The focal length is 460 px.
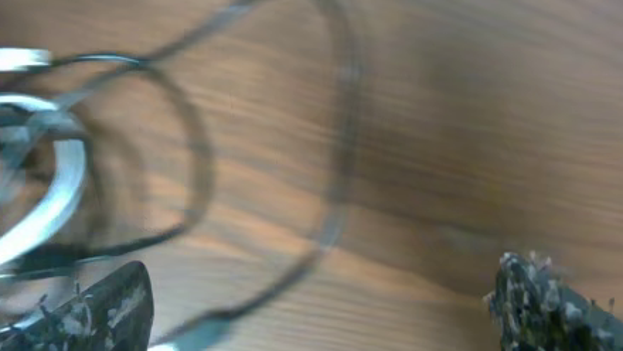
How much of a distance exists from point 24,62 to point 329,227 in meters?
0.20

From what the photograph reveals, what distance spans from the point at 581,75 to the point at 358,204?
0.602ft

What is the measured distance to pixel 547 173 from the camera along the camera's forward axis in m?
0.29

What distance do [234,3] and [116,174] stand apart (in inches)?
5.12

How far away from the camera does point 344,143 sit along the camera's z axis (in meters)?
0.28

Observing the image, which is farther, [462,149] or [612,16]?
[612,16]

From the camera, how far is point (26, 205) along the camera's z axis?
252 mm

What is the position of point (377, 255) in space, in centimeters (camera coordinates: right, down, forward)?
(3.8, 4.6, 26.8)

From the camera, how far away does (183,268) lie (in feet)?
0.84

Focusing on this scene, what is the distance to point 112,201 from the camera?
258 millimetres

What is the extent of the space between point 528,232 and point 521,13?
0.505ft

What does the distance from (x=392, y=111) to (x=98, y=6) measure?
0.644 ft

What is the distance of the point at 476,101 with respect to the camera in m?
0.30

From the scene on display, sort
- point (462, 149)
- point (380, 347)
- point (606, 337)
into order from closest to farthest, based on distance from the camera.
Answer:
1. point (606, 337)
2. point (380, 347)
3. point (462, 149)

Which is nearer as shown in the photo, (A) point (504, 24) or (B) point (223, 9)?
(B) point (223, 9)

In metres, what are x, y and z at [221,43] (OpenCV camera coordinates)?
(-0.057, -0.084, 0.285)

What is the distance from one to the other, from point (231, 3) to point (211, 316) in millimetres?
191

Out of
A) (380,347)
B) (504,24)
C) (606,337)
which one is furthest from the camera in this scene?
(504,24)

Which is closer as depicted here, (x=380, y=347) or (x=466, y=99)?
(x=380, y=347)

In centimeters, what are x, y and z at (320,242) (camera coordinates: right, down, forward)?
(0.5, 3.8, 26.6)

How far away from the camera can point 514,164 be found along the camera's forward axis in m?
0.29

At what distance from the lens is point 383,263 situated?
0.27 meters

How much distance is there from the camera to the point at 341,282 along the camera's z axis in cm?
26.3
